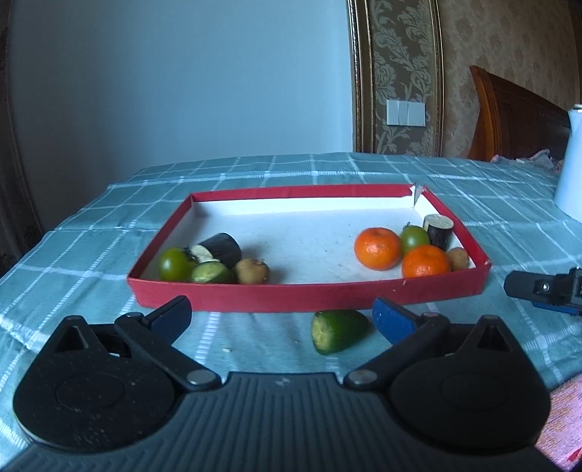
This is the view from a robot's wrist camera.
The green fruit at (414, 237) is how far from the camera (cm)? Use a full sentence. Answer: The green fruit at (414, 237) sits 24.2cm from the camera.
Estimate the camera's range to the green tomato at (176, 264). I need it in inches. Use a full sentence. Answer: The z-distance from the camera to the green tomato at (176, 264) is 8.7in.
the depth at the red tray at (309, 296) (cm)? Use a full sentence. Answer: From the viewpoint of this photo, the red tray at (309, 296) is 19.3cm away.
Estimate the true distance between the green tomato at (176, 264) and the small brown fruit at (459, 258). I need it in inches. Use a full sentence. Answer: From the green tomato at (176, 264) to the small brown fruit at (459, 258) it is 9.9in.
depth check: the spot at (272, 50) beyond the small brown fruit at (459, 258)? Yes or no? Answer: Yes.
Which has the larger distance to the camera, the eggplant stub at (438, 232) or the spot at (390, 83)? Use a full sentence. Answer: Between the eggplant stub at (438, 232) and the spot at (390, 83), the object deeper in the scene is the spot at (390, 83).
